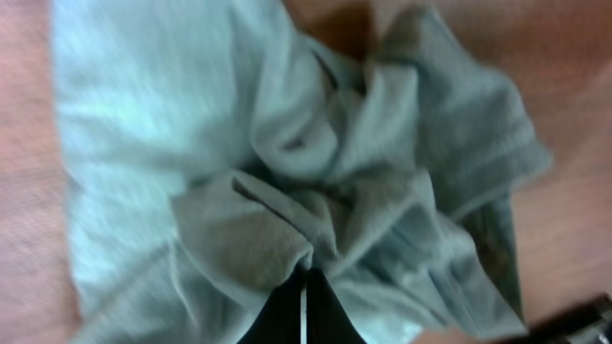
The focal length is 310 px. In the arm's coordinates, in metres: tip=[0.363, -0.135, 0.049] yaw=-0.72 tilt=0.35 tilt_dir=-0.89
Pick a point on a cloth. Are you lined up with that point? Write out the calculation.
Cloth: pixel (269, 156)
Going straight down, the gripper lands at: (265, 194)
Gap right in the image ~ 0.000 m
Gap up in the image ~ 0.024 m
Image right, in the arm's axes = (cos(yaw), sin(yaw)) = (cos(-0.72), sin(-0.72)) = (0.752, -0.659)
Image up, in the arm's axes = (-sin(yaw), cos(yaw)) = (0.659, 0.752)
Move = gap right * image right + gap up * image up = 0.000 * (0.752, -0.659) + 0.024 * (0.659, 0.752) = (0.016, 0.018) m
New position = tip + move = (0.363, -0.135) + (0.016, 0.018) = (0.379, -0.117) m
Length of the move = sqrt(0.016**2 + 0.018**2) = 0.024 m
Lined up (within 0.02 m)? 0.024 >= 0.02, so no
